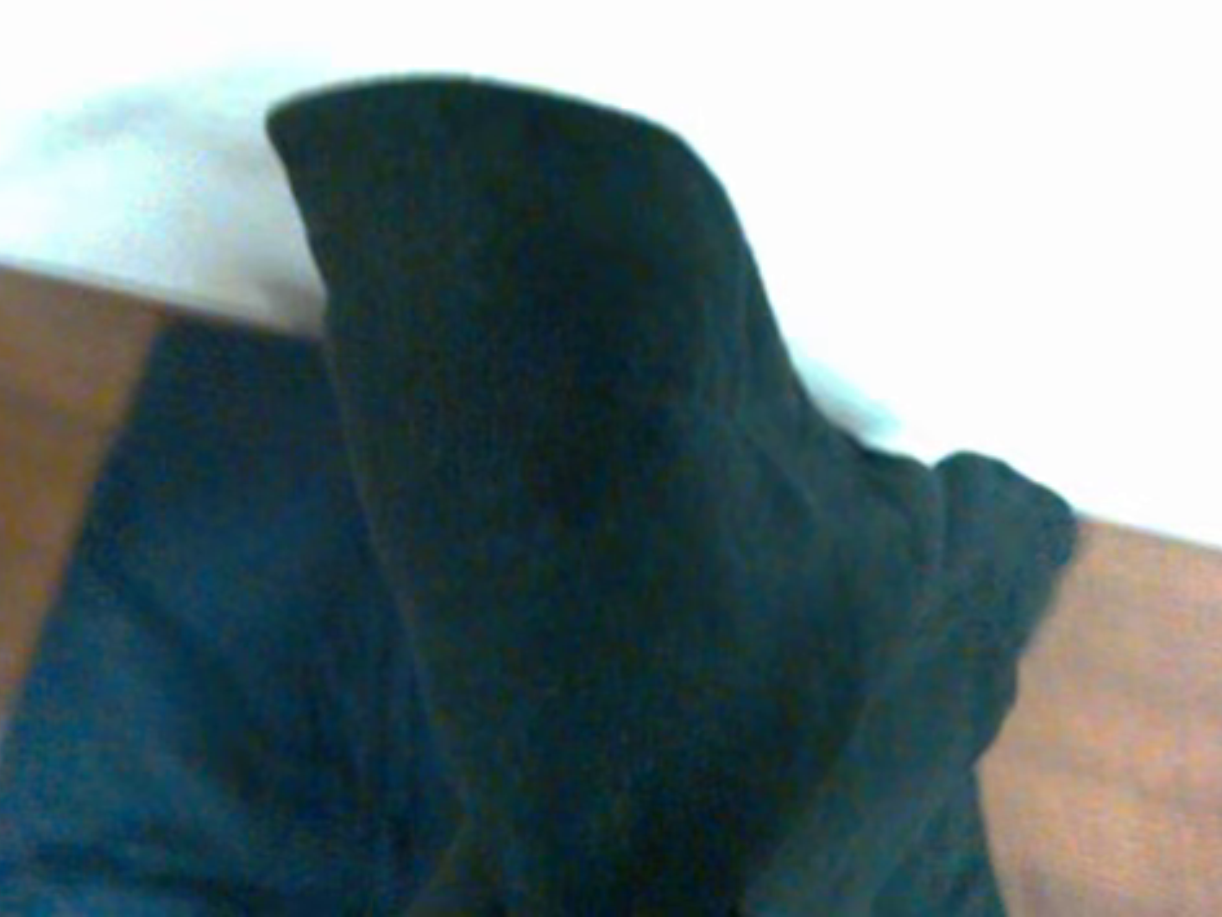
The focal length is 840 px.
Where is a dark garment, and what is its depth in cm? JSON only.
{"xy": [255, 762], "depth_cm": 29.4}
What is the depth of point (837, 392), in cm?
33.8
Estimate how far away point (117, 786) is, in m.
0.30
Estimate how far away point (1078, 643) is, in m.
0.33
